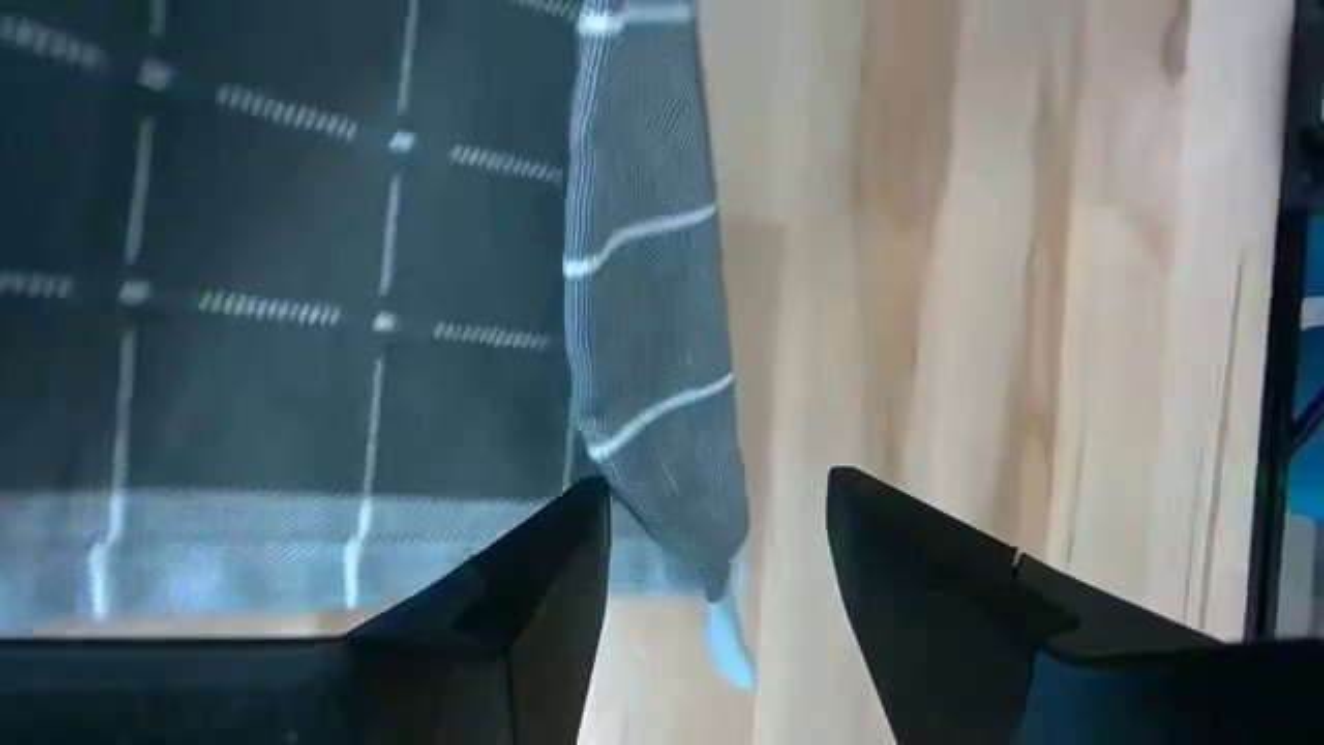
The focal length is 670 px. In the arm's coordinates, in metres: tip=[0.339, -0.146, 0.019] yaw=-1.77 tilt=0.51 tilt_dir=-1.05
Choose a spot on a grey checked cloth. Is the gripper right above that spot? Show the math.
Grey checked cloth: at (365, 313)
Spot straight below the gripper: (674, 474)
Error right in the picture ~ -0.055 m
Error up in the picture ~ 0.030 m
Picture right, in the arm's axes = (cos(yaw), sin(yaw)) = (cos(-1.77), sin(-1.77)) = (-0.198, -0.980)
Picture up, in the arm's axes = (-sin(yaw), cos(yaw)) = (0.980, -0.198)
Move = error right * picture right + error up * picture up = -0.055 * (-0.198, -0.980) + 0.030 * (0.980, -0.198) = (0.040, 0.048) m
Goal = tip + move = (0.339, -0.146) + (0.040, 0.048) = (0.379, -0.098) m
Length of the move = sqrt(0.040**2 + 0.048**2) = 0.062 m
Lined up (within 0.02 m)? 0.062 >= 0.02, so no
